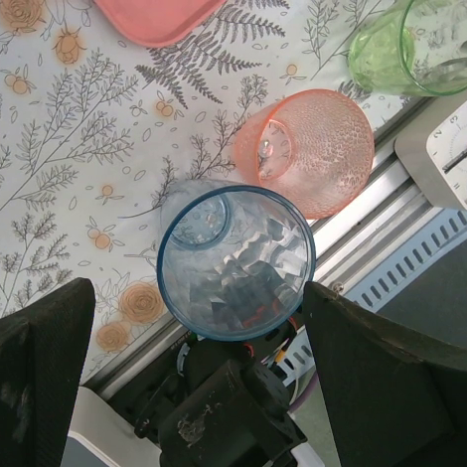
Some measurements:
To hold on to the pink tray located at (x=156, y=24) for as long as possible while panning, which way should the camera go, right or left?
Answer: left
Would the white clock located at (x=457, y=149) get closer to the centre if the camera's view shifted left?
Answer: no
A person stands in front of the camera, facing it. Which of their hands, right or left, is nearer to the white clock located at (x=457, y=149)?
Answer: left
